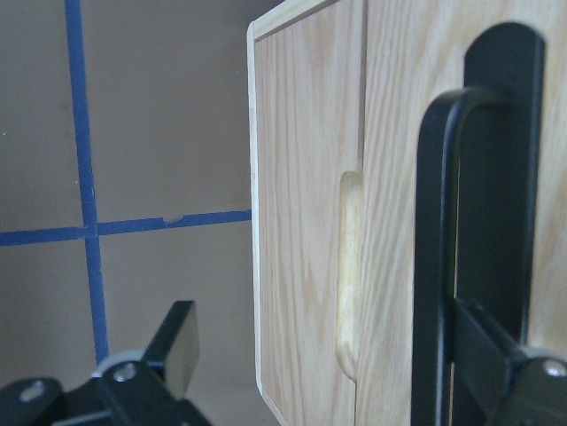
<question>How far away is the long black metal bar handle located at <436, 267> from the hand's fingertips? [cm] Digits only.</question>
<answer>4.8</answer>
